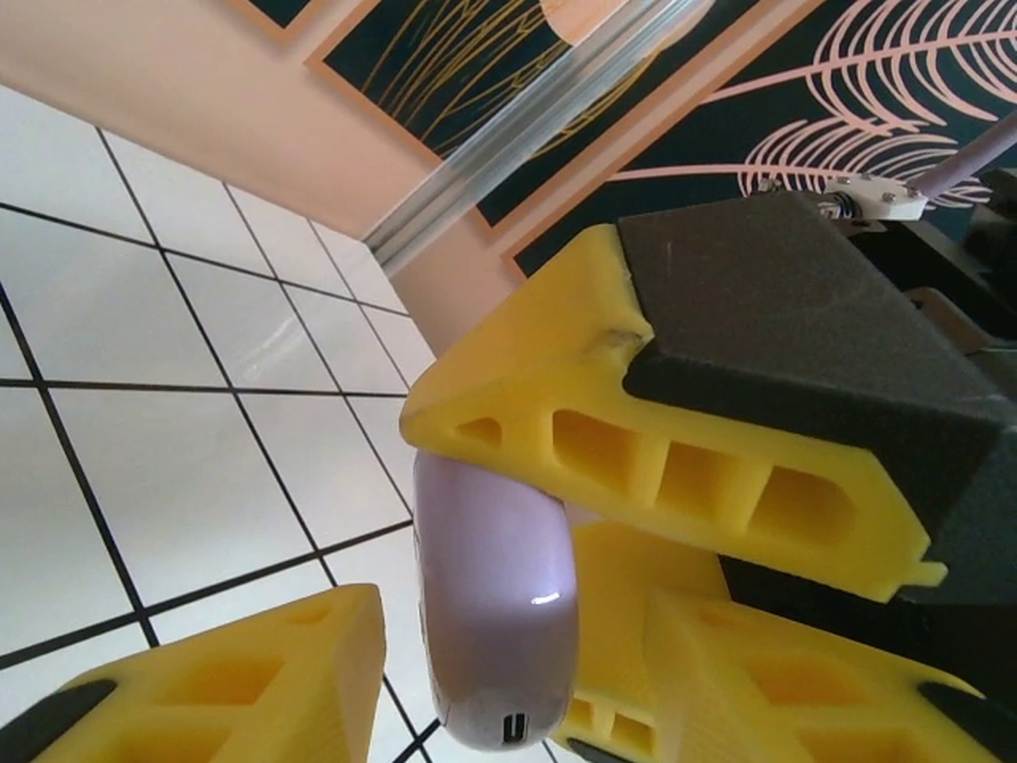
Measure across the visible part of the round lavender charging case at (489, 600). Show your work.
Actual span ≈ 2.0 cm
Edges: (419, 605), (575, 594)
Span in the image = √((575 − 419)² + (605 − 594)²) = 156 px
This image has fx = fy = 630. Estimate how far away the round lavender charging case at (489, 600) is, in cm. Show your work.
Distance from the camera = focal length × actual span ÷ span in the image = 630 × 2.0 ÷ 156 = 8.1 cm
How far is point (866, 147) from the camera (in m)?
0.565
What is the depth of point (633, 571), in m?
0.124
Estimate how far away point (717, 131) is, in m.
0.612
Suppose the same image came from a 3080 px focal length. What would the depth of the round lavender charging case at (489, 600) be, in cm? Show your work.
Distance from the camera = focal length × actual span ÷ span in the image = 3080 × 2.0 ÷ 156 = 39.5 cm
